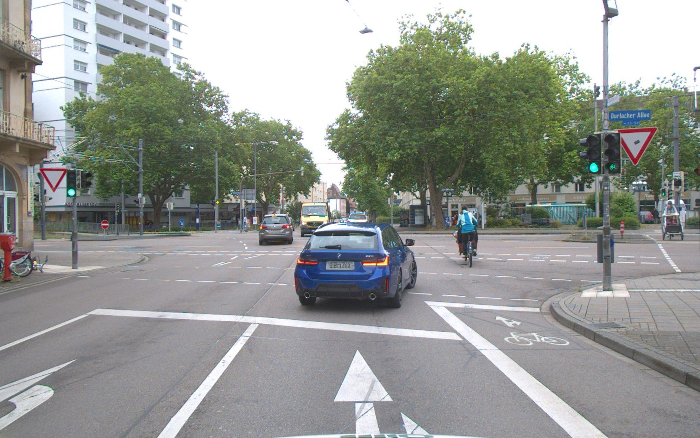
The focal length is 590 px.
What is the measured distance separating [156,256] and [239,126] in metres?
56.0

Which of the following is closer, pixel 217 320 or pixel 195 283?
pixel 217 320

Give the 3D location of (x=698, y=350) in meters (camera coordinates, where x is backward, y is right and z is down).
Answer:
(-6.27, 3.65, 1.37)

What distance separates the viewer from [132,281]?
603 inches

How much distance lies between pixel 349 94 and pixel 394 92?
6.52 meters

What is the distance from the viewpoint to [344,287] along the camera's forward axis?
9.42 meters

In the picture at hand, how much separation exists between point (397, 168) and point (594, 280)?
6043cm

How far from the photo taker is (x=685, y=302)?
968 cm

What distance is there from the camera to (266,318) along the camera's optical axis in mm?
9116

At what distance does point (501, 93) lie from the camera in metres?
51.1

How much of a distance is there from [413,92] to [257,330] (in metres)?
46.2

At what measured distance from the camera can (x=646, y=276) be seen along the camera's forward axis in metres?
15.0

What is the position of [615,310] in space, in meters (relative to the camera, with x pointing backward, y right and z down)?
(-9.09, 4.00, 1.39)

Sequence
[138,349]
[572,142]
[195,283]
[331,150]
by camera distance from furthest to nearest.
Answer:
[572,142], [331,150], [195,283], [138,349]

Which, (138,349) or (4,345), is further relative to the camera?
(4,345)

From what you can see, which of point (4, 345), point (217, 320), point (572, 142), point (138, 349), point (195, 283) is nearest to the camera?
point (138, 349)

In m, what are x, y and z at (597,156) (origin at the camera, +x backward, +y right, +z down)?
(-12.43, 5.09, -1.19)

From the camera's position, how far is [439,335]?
25.7 ft

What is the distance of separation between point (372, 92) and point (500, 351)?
4899 centimetres

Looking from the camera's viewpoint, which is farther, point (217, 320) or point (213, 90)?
point (213, 90)

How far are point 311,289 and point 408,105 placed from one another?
44.3 meters

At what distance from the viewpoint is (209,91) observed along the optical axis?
76.6m

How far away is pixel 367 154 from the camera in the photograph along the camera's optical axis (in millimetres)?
60860
